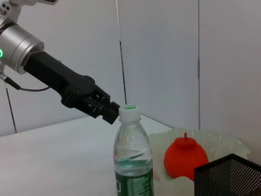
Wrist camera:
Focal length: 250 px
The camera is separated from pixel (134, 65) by 0.87 m.
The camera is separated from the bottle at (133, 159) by 0.35 m.
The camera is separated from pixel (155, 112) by 0.81 m.
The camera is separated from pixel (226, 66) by 0.52 m.
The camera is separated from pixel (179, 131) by 0.57 m.
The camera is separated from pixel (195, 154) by 0.47 m.
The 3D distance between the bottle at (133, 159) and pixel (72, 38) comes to 0.60 m.
